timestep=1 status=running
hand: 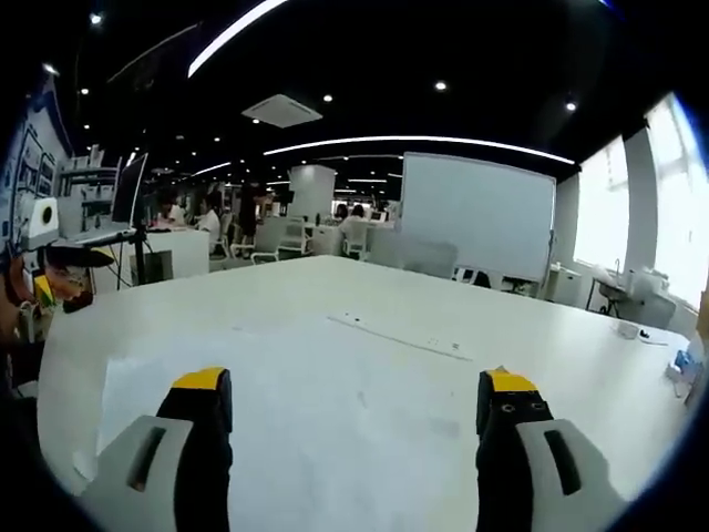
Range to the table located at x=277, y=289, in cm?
61.1 cm
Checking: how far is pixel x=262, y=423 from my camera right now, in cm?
18.6 cm
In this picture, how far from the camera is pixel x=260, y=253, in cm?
220.1 cm
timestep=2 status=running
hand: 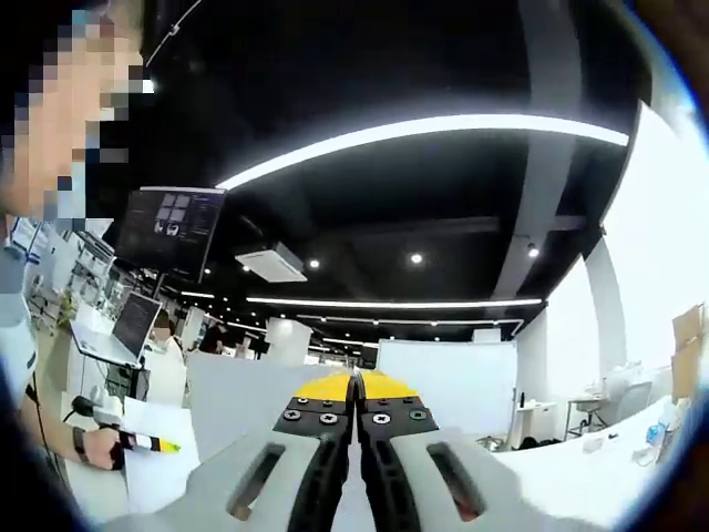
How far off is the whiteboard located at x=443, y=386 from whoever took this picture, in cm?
120.1 cm
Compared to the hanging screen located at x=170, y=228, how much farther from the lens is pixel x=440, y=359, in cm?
59.4 cm
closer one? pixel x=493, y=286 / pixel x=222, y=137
pixel x=222, y=137
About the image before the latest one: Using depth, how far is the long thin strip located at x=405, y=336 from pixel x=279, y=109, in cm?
346.8 cm
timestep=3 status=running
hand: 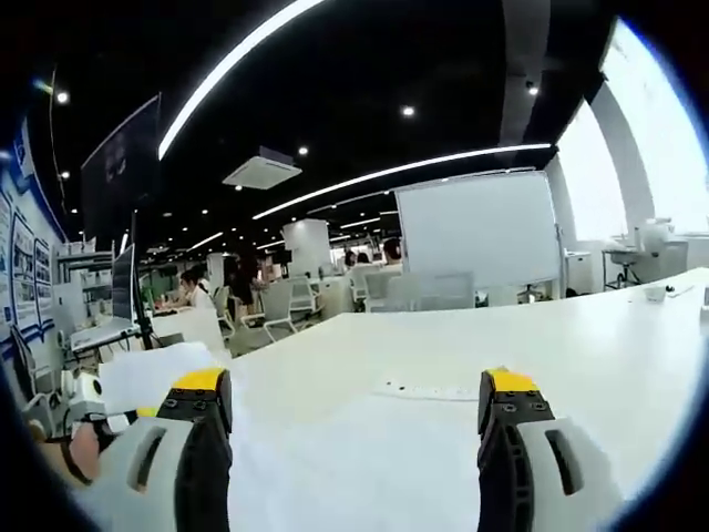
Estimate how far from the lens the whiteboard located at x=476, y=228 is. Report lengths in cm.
108.8 cm
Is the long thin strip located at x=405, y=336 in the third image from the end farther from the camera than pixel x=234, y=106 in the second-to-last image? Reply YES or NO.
NO
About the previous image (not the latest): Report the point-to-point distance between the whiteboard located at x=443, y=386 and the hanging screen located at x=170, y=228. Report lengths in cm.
161.4 cm
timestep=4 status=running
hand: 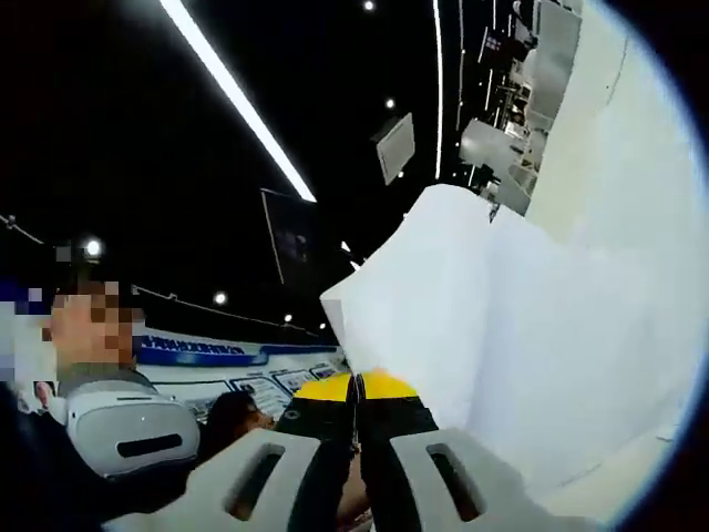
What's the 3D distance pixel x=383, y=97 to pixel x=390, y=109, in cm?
26.1 cm
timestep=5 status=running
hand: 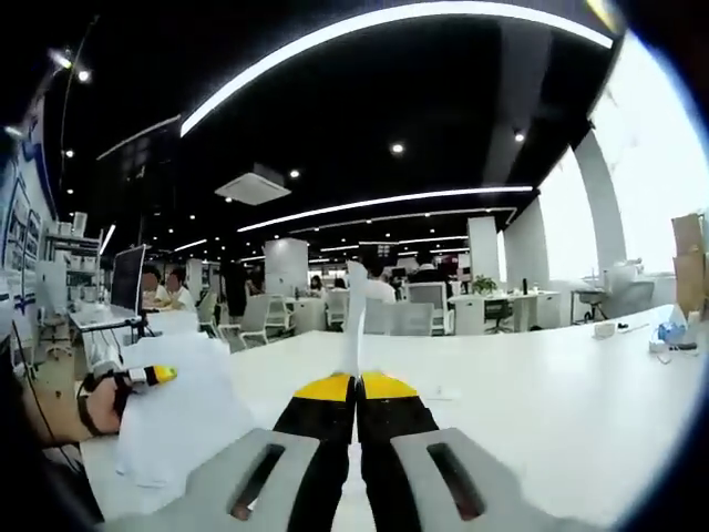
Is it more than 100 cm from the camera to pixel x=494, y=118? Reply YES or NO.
YES
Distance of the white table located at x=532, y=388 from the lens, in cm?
36.0 cm
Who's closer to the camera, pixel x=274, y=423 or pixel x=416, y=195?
pixel x=274, y=423
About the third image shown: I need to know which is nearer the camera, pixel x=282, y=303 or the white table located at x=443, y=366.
the white table located at x=443, y=366
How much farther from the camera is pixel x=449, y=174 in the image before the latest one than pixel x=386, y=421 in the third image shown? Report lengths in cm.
547.3 cm
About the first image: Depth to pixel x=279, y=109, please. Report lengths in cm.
261.7 cm
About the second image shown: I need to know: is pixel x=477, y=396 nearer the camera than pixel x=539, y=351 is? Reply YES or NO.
YES
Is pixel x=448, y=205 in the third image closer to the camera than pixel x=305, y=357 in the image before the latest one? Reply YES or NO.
YES
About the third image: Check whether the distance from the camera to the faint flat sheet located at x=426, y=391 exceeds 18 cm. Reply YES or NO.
YES
